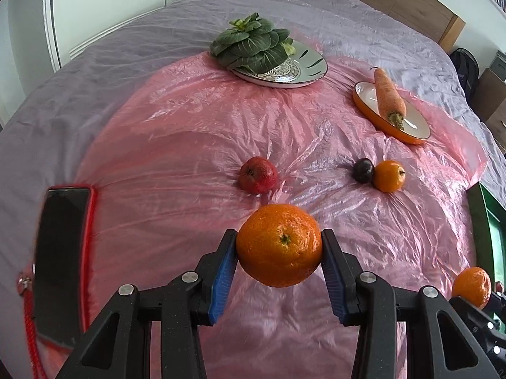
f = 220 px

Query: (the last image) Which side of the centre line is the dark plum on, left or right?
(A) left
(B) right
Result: B
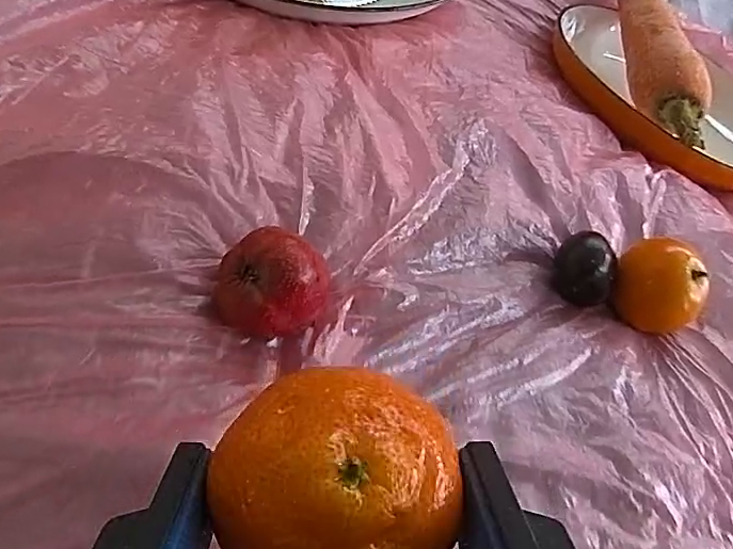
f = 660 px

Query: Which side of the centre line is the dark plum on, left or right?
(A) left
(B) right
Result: B
